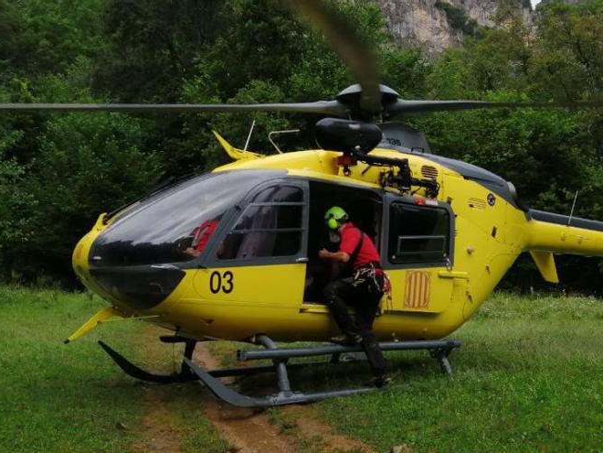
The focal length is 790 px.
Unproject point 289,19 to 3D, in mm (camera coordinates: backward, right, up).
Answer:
(-34530, -534, 8990)

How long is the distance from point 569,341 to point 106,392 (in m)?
7.99

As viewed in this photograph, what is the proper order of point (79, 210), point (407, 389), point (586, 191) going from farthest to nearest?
point (586, 191) > point (79, 210) > point (407, 389)

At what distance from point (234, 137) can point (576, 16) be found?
2172 centimetres

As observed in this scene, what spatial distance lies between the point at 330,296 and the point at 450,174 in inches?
113

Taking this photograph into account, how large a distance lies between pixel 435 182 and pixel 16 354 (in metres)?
6.79

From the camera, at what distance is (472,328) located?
56.2 ft

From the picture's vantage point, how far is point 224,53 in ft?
122

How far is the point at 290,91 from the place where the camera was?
3290cm

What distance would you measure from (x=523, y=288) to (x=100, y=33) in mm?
26615

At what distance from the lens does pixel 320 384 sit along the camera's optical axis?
1035 cm

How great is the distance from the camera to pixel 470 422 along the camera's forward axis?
762 centimetres

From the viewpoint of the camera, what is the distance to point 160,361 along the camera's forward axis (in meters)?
13.0

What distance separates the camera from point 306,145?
32351mm

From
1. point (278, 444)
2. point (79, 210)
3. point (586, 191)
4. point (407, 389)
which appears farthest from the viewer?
point (586, 191)

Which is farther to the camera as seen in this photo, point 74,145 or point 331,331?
point 74,145

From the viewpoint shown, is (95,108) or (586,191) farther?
(586,191)

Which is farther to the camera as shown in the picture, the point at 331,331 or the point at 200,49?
the point at 200,49

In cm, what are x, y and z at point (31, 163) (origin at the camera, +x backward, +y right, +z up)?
(-3264, -1100, 257)

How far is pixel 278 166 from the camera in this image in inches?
376

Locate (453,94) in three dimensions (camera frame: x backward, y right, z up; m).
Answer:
(-43.18, 8.33, 7.21)

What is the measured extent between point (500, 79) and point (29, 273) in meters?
30.8

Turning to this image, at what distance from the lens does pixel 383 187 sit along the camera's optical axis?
33.3ft
